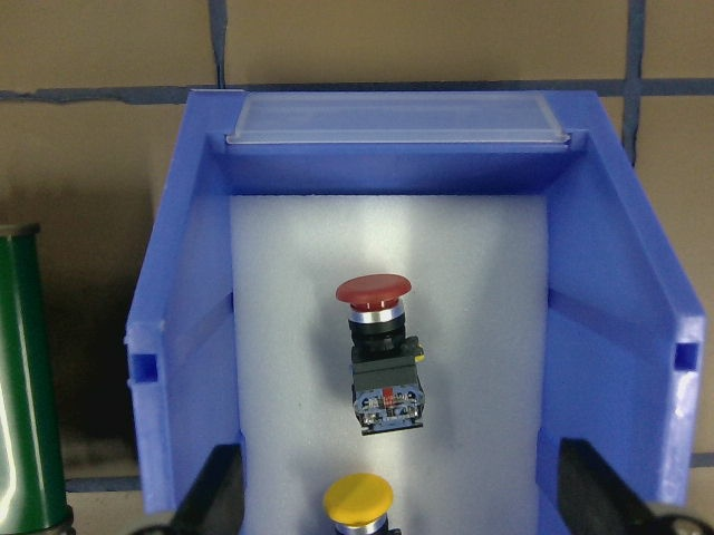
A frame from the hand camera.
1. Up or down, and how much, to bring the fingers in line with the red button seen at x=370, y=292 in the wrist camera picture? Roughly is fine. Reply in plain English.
That's 3 centimeters up, gripper frame.
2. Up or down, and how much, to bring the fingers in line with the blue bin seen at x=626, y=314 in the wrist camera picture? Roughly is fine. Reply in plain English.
That's 3 centimeters up, gripper frame.
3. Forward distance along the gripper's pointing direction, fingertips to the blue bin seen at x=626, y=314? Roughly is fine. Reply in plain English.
Approximately 6 centimeters.
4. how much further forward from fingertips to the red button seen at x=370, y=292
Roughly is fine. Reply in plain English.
About 10 centimeters.
